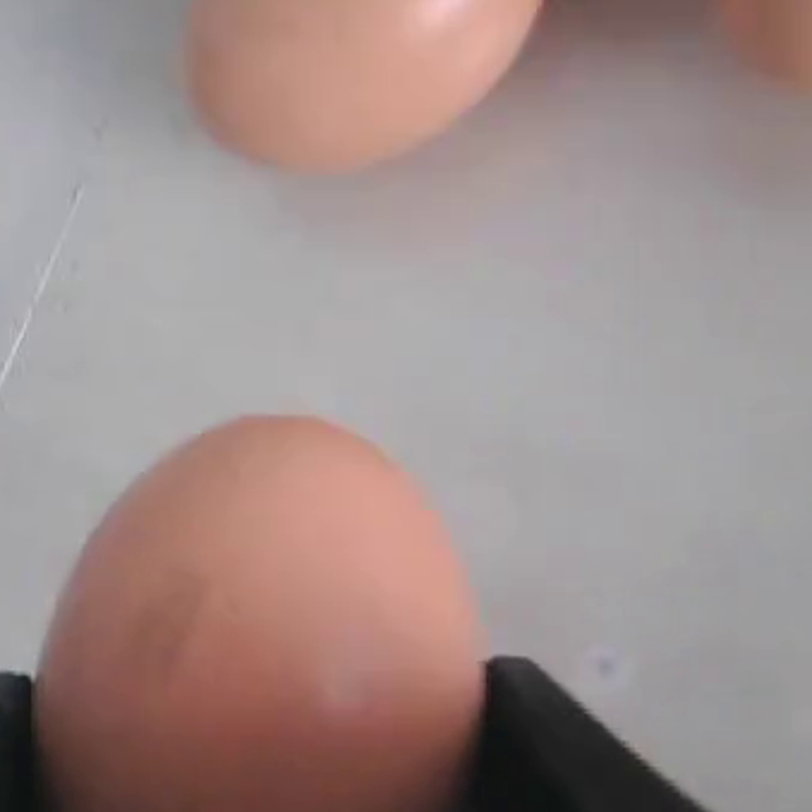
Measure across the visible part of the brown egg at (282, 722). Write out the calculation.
True size ≈ 3.8 cm
Edges: (39, 674), (466, 759)
Size in pixels = √((466 − 39)² + (759 − 674)²) = 435 px
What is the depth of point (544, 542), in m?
0.195
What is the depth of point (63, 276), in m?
0.233
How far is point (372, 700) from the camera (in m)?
0.093
